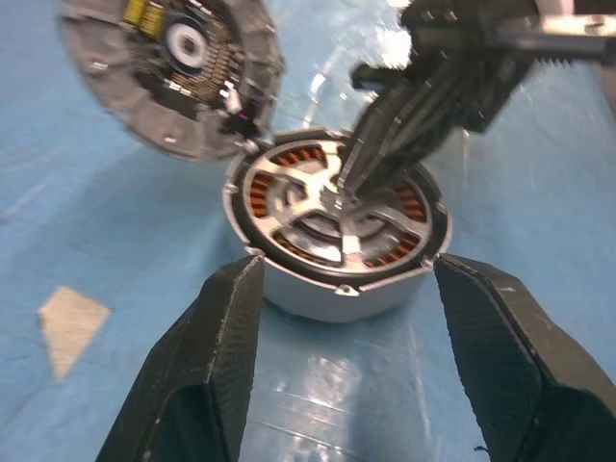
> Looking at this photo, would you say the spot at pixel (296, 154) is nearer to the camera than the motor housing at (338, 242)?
no
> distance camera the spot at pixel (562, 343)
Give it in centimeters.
6.5 centimeters
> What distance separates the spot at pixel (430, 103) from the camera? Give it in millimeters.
135 millimeters
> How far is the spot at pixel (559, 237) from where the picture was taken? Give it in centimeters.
19.9 centimeters
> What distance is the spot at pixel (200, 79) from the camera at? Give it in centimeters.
15.0 centimeters
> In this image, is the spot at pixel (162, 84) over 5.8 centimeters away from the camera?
yes
